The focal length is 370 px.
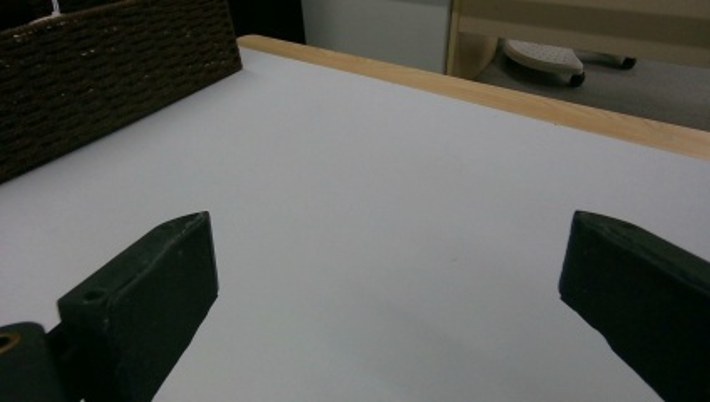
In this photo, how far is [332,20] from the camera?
1.66 m

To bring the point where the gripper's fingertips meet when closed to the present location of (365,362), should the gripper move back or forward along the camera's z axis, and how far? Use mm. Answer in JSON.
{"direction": "forward", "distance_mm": 98}

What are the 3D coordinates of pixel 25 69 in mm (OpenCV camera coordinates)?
(-315, -126, 348)

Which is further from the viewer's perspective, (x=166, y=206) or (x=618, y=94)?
(x=618, y=94)

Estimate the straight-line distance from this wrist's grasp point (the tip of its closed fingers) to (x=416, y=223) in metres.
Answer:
0.18

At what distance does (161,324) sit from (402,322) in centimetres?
18.0

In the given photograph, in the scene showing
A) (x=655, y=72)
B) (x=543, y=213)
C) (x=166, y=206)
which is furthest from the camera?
(x=655, y=72)

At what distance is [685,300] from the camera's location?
2.43 inches

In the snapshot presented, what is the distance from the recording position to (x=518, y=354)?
20.8 centimetres

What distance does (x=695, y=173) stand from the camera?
30.8 centimetres

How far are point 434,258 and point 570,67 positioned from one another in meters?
1.75

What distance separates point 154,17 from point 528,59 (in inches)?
67.03

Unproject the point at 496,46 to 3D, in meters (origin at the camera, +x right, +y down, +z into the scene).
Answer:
(0.757, -0.824, 1.930)

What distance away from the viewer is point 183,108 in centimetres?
46.6

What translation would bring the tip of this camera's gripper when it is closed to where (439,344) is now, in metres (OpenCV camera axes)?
(0.042, 0.079, 0.103)

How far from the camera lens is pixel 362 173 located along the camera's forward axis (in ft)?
1.12

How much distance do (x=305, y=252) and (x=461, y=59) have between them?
152.5cm

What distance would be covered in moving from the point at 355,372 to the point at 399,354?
27 millimetres

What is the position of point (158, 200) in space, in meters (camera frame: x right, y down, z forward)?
(-0.180, 0.000, 0.332)

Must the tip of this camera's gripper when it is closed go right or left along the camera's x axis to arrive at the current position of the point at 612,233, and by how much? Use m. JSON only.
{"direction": "right", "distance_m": 0.045}

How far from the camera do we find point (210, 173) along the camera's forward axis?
0.36 meters

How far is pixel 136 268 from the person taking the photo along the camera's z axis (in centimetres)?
6.5

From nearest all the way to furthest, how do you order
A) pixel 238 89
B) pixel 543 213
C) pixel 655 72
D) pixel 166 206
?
pixel 543 213 → pixel 166 206 → pixel 238 89 → pixel 655 72

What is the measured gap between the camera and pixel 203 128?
16.69 inches

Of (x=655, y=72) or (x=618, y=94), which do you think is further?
(x=655, y=72)

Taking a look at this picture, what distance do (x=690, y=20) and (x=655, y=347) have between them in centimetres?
142.2

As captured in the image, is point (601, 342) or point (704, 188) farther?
point (704, 188)
